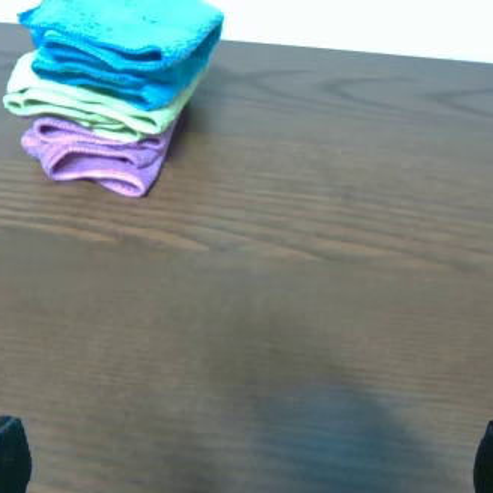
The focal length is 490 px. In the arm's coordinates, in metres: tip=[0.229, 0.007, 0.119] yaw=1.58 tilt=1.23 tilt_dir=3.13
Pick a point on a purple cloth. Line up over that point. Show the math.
Purple cloth: at (80, 157)
Spot straight below the gripper: below the image
Offset right in the image: about -0.118 m
Offset up in the image: about 0.261 m
Image right, in the arm's axes = (cos(yaw), sin(yaw)) = (cos(1.58), sin(1.58)) = (-0.009, 1.000)
Image up, in the arm's axes = (-sin(yaw), cos(yaw)) = (-1.000, -0.009)
Move = offset right * image right + offset up * image up = -0.118 * (-0.009, 1.000) + 0.261 * (-1.000, -0.009) = (-0.260, -0.120) m
Target = tip + move = (0.229, 0.007) + (-0.260, -0.120) = (-0.031, -0.113) m
Length of the move = sqrt((-0.260)^2 + (-0.120)^2) = 0.286 m
Lined up to begin with (within 0.02 m)? 0.286 >= 0.02, so no
